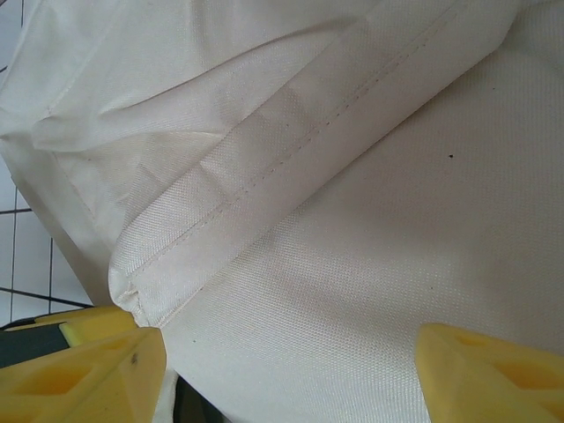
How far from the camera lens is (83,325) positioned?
0.598 feet

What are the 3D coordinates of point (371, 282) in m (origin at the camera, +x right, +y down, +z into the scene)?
(0.033, 0.024, 0.127)

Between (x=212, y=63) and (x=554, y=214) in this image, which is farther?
(x=212, y=63)

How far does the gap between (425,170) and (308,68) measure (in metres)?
0.060

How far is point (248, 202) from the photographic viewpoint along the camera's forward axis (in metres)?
0.141

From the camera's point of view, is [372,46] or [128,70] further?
[128,70]

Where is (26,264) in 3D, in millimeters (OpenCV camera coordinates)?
(-306, 60, 414)

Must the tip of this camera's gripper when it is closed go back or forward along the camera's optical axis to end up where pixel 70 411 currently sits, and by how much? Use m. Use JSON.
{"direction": "back", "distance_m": 0.037}

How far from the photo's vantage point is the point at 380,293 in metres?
0.125

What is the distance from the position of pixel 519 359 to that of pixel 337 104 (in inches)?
3.84

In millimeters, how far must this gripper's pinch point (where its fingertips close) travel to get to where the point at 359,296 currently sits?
44

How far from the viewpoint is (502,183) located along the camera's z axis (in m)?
0.113

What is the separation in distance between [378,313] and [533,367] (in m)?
0.058

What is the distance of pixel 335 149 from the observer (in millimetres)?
129

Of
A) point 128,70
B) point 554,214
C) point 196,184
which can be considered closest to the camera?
point 554,214

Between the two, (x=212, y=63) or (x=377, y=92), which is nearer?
(x=377, y=92)

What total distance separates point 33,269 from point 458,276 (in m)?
0.455

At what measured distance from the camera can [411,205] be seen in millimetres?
120

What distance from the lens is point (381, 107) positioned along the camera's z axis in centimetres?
12.7

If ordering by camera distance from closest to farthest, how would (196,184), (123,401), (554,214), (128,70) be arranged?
(123,401) → (554,214) → (196,184) → (128,70)

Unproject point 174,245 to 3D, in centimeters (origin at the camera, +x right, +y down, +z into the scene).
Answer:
(-4.7, 1.3, 15.0)

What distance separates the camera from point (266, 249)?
14.6 cm

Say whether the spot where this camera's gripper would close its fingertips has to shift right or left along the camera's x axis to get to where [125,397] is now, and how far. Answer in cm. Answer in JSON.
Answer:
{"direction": "left", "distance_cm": 3.5}

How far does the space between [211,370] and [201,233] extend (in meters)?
0.070

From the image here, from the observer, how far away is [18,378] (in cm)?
6.5

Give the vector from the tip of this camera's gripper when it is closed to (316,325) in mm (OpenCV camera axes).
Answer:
(11, 8, 41)

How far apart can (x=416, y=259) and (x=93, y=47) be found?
8.67 inches
